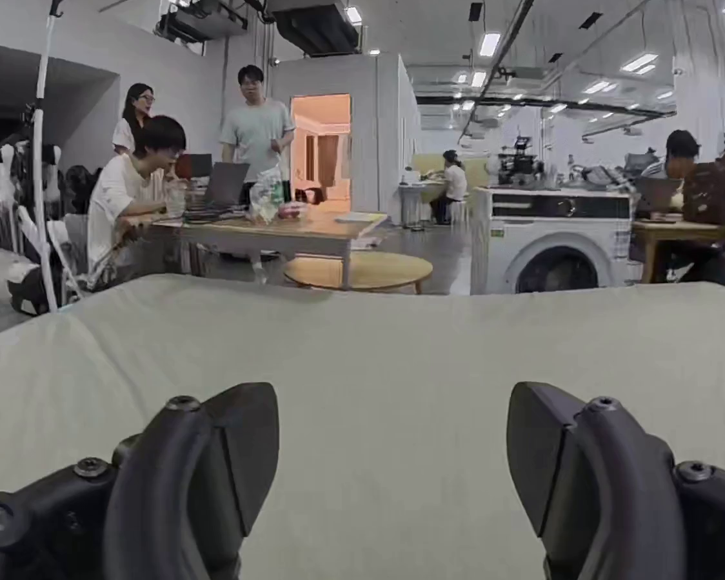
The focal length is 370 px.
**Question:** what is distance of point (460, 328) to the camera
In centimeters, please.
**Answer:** 79.4 centimeters

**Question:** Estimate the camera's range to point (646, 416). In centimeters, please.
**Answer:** 40.3 centimeters

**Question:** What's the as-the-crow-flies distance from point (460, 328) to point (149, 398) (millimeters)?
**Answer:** 621 millimeters

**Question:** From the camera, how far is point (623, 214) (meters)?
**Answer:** 1.148 meters

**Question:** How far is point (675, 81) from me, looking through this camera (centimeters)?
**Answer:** 411.3 centimeters

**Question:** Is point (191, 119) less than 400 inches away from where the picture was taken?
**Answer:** Yes

